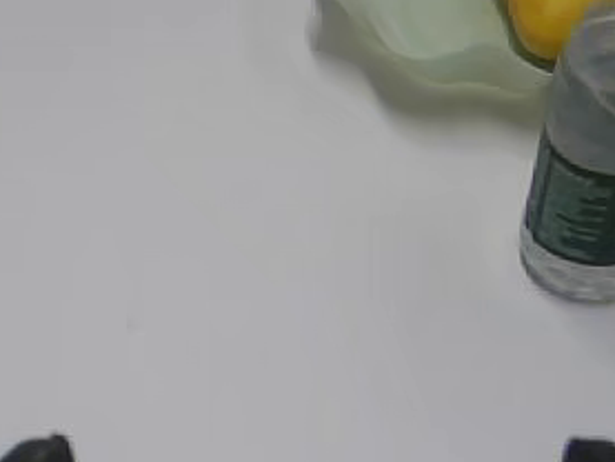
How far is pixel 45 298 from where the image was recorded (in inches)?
17.98

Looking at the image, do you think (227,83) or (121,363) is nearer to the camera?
(121,363)

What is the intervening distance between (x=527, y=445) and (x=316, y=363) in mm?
87

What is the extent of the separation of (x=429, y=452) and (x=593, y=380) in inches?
2.93

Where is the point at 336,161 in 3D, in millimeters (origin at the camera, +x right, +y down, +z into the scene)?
(14, -33, 517)

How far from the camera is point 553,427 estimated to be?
0.42 meters

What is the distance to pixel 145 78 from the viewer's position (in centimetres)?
55.9

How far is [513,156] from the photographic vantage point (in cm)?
51.9

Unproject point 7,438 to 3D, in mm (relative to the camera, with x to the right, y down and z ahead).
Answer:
(-113, 78, 409)

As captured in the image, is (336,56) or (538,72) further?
(336,56)

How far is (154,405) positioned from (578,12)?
28.0 cm

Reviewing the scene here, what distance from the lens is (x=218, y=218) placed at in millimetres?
490

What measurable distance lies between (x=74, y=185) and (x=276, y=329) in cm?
12.7

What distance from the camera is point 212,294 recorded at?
460 millimetres

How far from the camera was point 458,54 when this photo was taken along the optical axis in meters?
0.51

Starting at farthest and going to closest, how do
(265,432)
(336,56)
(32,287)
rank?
(336,56) > (32,287) > (265,432)

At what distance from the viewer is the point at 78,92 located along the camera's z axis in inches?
21.65

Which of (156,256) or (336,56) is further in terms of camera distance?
(336,56)

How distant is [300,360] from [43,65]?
0.761 ft

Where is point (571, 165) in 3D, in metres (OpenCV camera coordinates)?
(0.099, -0.024, 0.410)

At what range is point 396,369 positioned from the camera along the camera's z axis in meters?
0.43

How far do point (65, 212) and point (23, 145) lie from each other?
0.172 ft

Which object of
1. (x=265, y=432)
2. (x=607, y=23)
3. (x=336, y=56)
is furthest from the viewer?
(x=336, y=56)
